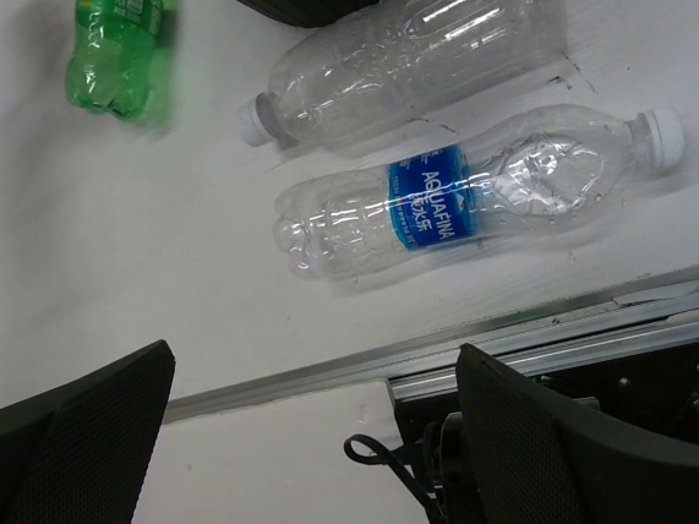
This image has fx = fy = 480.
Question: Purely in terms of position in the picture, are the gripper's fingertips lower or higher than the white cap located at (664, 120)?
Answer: lower

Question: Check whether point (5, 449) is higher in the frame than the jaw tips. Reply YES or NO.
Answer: NO

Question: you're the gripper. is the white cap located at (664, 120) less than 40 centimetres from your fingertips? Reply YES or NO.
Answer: YES

